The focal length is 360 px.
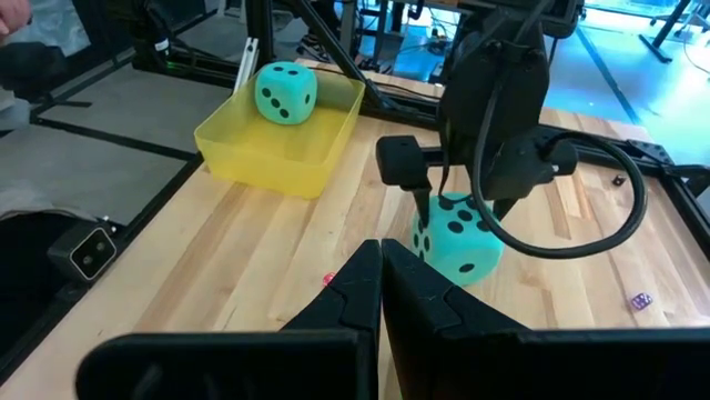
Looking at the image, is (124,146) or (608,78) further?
(608,78)

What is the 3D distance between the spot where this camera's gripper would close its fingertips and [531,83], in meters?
0.20

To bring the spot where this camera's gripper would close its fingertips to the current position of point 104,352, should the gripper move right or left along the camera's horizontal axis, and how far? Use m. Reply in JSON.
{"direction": "left", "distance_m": 0.034}

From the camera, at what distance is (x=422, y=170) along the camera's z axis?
33.2 cm

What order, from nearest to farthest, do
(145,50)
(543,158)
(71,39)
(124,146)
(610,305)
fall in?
(543,158), (610,305), (145,50), (124,146), (71,39)

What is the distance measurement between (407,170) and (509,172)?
0.287ft

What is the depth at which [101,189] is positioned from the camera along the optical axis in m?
1.69

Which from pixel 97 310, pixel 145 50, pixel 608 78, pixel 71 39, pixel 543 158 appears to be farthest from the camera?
pixel 608 78

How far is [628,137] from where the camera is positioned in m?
0.69

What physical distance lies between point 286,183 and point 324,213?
6.5cm

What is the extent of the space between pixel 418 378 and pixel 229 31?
145.14 inches

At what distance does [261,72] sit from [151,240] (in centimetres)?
31.1

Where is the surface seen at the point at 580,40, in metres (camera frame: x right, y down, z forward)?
(2.339, -1.622, 3.656)

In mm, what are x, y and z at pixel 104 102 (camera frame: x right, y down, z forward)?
(-1561, -603, 2243)

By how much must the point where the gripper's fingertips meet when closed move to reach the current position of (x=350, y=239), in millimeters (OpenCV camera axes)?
(-14, 33, 349)

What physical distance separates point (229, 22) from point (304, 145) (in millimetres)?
3388

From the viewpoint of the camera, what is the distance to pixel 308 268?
42.2 cm

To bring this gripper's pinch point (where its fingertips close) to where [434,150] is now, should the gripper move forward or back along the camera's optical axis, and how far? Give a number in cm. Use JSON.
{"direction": "forward", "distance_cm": 23.6}

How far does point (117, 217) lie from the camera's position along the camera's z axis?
61.89 inches

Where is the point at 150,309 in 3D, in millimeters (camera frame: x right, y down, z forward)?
(-208, 113, 366)

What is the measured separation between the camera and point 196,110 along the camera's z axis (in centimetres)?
227.1

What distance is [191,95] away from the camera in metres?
2.40

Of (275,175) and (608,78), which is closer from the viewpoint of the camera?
(275,175)

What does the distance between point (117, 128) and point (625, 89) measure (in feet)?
12.05

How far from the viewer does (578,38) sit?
370.8 centimetres

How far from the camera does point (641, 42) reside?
3.76 m

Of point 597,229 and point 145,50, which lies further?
point 145,50
